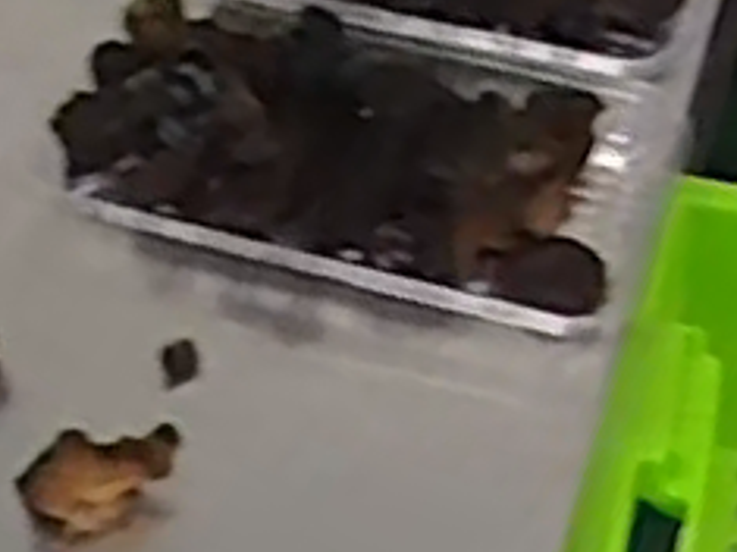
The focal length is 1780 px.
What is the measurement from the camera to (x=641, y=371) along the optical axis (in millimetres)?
722

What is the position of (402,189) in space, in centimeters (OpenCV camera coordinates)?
(1.2, -3.1, 63.8)

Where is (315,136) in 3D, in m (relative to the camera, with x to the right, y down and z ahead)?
(-0.019, -0.050, 0.644)

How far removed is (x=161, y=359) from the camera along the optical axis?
2.053 feet

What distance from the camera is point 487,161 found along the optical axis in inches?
25.69

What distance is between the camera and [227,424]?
0.614 meters

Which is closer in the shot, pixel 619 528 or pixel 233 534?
pixel 233 534

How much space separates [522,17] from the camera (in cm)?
72.0

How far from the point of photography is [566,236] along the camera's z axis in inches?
26.01

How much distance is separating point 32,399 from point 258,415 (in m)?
0.081

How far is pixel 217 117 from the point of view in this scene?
65.6 centimetres

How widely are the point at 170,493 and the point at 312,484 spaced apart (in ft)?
0.154

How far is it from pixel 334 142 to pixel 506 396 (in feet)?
0.361

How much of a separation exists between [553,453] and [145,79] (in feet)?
0.672

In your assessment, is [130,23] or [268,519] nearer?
[268,519]

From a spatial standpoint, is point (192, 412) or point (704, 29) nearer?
point (192, 412)

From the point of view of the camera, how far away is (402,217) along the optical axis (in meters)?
0.642

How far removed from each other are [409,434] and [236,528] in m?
0.067

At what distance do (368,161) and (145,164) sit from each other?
3.34 inches

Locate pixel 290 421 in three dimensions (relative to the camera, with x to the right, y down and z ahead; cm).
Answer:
(-2.7, 5.0, 61.6)

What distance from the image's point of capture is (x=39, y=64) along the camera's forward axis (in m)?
0.734
